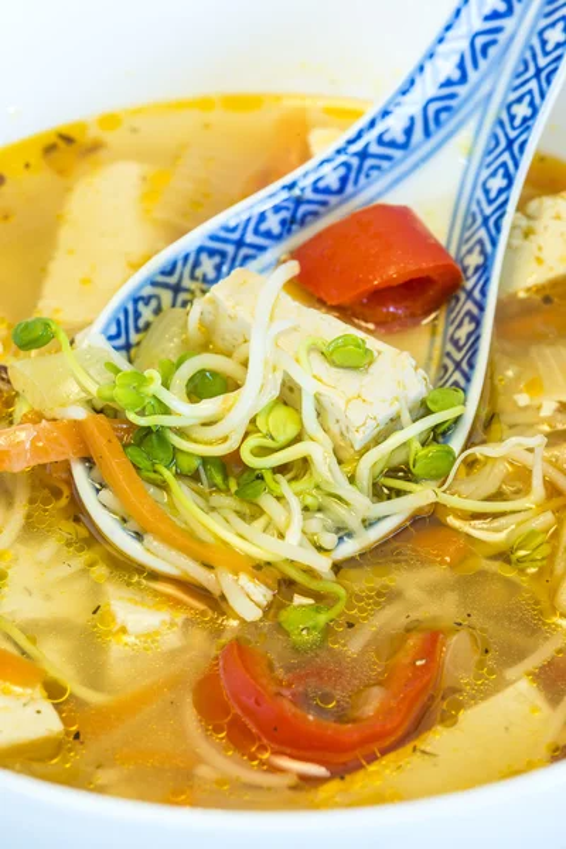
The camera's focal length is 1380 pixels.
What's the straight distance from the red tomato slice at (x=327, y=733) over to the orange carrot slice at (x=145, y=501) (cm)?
3.5 cm
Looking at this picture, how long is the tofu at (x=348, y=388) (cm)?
2.9 cm
